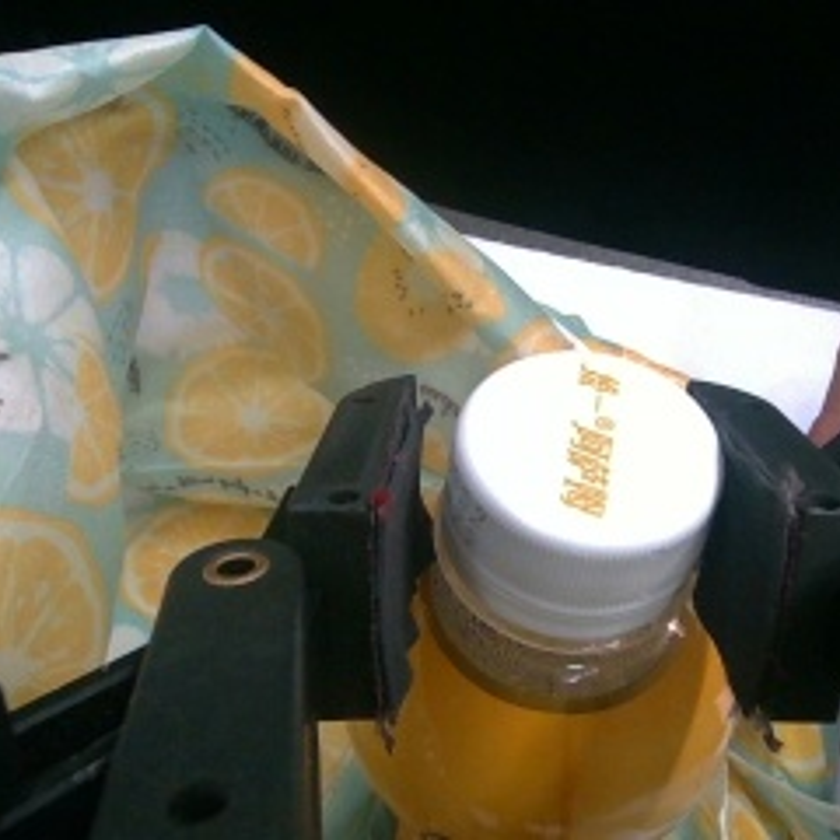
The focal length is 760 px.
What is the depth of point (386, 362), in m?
0.23
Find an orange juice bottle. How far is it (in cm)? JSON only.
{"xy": [558, 736], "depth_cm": 9.5}
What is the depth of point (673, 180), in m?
1.19
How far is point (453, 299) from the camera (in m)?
0.21
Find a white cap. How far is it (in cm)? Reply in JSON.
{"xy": [586, 481], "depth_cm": 8.6}
